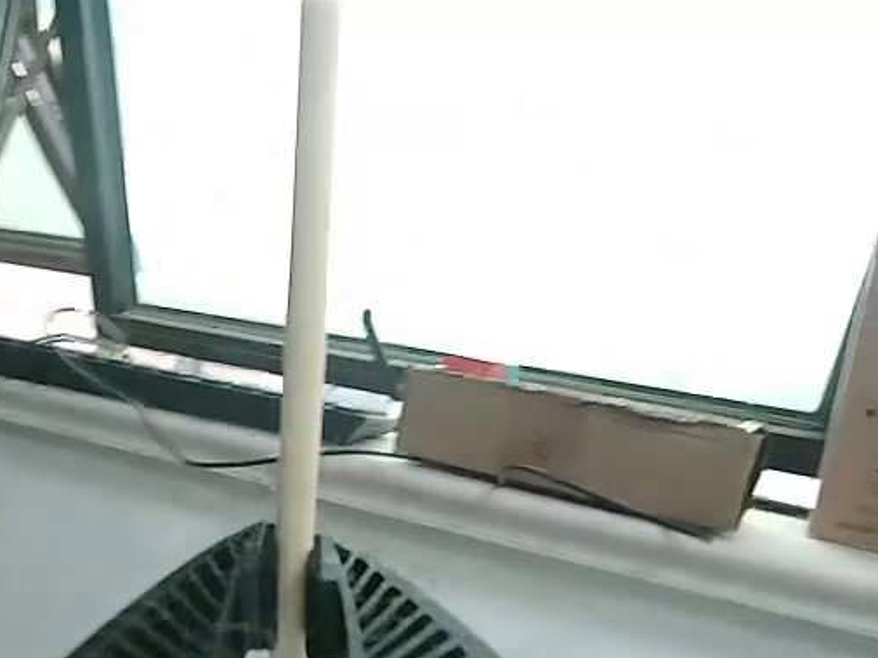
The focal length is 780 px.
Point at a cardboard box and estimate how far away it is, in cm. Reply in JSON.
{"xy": [681, 466], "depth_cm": 36.5}
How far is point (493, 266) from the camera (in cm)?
76.7
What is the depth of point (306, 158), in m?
0.104
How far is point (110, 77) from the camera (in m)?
0.839
